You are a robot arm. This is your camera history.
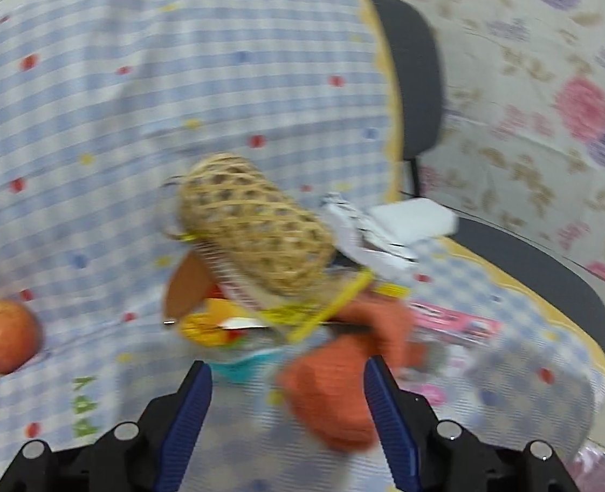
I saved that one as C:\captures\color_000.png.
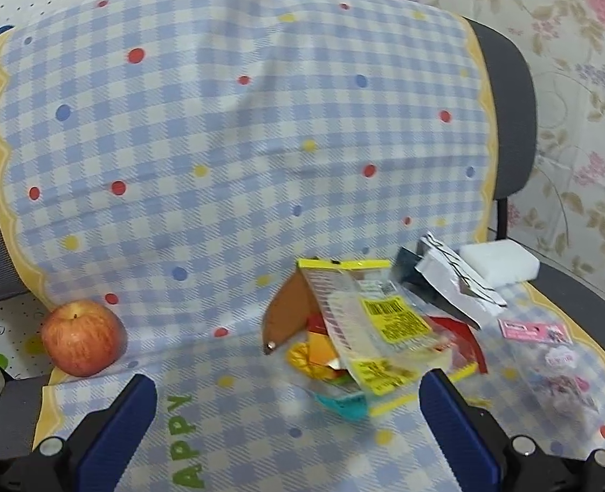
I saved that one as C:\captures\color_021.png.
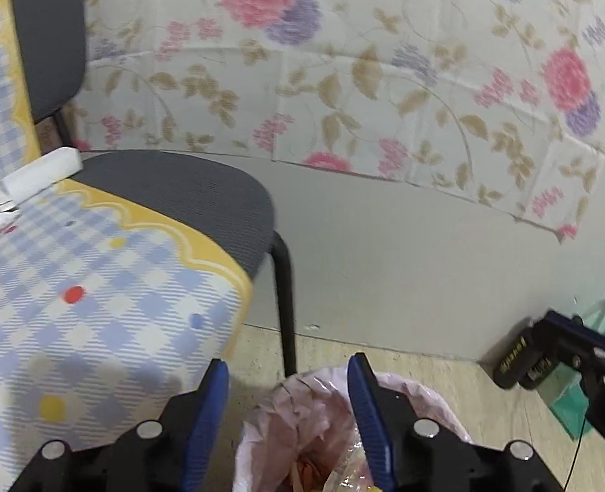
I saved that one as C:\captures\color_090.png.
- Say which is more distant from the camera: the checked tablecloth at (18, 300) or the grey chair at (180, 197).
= grey chair
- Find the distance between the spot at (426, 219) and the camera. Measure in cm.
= 55.1
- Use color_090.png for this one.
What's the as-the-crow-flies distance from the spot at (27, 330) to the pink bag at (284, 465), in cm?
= 36.0
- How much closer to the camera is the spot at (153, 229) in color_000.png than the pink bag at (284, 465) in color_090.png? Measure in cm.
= 5.8
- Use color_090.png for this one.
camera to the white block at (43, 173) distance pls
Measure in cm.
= 30.2
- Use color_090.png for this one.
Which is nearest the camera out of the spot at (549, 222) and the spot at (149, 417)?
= spot at (149, 417)
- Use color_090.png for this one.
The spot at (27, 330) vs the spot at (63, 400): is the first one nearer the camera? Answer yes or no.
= No.
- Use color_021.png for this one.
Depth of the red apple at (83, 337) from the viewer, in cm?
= 24.1
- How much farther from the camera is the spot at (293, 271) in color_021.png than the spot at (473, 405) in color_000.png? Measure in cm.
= 16.6
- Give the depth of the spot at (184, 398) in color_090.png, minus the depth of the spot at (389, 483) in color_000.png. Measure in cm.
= -6.1
